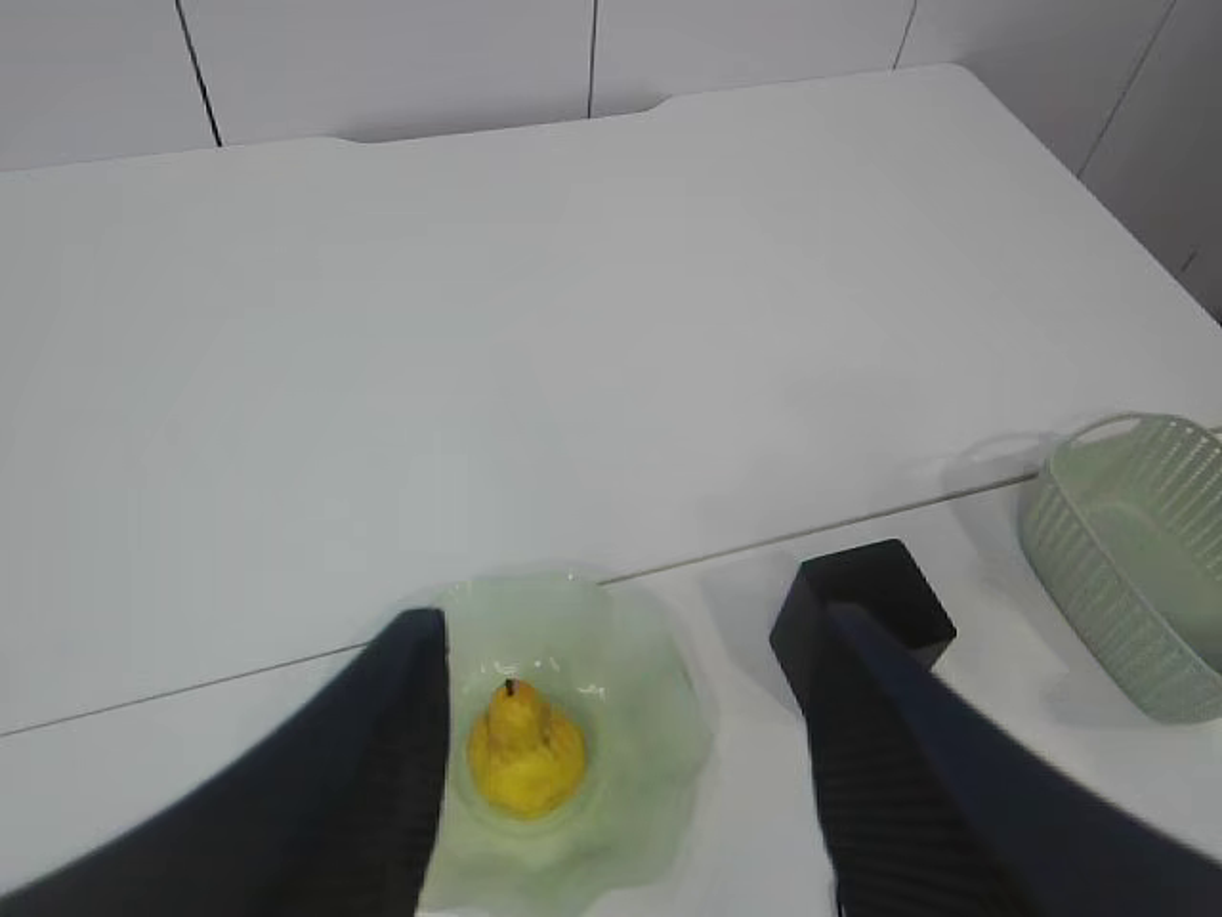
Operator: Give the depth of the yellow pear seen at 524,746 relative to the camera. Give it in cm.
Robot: 54.8
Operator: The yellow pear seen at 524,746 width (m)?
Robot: 0.071
